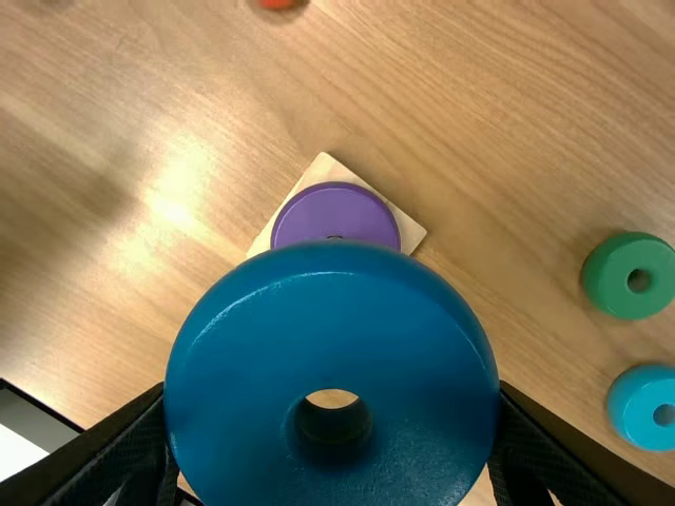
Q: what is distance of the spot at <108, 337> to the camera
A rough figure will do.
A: 294 millimeters.
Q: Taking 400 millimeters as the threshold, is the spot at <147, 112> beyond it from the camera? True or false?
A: False.
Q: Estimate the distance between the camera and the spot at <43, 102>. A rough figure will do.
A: 264 millimeters.
